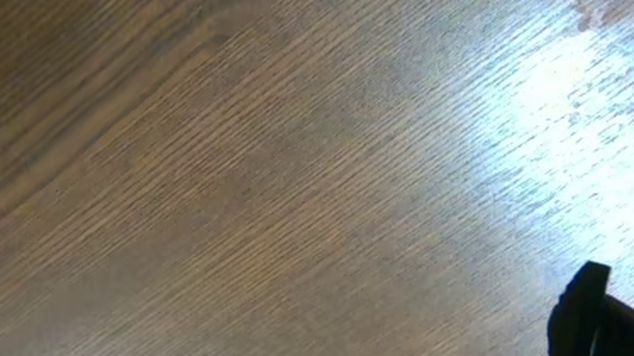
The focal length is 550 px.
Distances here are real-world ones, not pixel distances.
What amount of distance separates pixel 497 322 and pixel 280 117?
0.15 metres

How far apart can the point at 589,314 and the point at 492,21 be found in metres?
0.15

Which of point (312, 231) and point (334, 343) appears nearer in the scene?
point (312, 231)

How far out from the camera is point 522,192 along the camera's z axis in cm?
25.2

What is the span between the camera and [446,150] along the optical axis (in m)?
0.24

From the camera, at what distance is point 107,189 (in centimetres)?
21.3

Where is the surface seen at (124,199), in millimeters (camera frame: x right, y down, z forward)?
(-78, 9, 216)

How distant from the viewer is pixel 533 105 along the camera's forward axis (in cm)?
23.7

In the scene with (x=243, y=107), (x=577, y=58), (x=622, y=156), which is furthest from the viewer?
(x=622, y=156)

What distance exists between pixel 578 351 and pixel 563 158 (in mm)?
171

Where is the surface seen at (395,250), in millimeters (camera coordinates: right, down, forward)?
(33, 31, 251)

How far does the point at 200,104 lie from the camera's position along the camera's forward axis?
20.7cm

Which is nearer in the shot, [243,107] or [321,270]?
[243,107]

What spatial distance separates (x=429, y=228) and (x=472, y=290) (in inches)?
1.59

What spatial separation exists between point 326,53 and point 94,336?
0.16 meters

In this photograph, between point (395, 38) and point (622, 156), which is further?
point (622, 156)

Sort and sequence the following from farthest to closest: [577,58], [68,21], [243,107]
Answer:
[577,58]
[243,107]
[68,21]

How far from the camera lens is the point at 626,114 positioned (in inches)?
9.74

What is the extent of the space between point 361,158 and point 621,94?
4.36 inches

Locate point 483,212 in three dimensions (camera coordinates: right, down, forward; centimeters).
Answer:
(7.1, 1.4, 25.2)

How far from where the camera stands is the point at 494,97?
232 mm

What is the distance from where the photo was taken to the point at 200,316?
0.800 feet

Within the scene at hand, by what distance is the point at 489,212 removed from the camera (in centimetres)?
25.3
